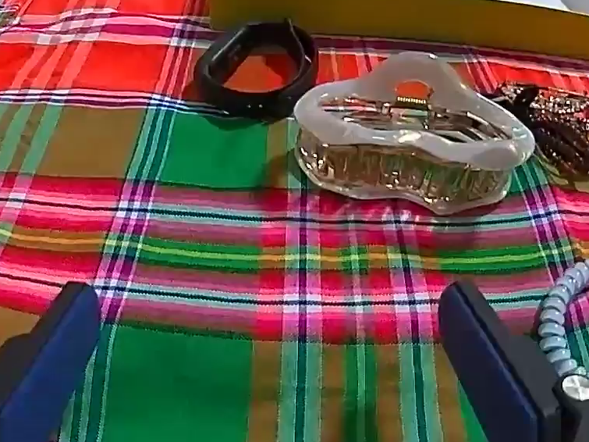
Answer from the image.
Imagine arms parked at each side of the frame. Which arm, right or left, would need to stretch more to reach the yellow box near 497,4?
left
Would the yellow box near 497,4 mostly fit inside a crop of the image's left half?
no
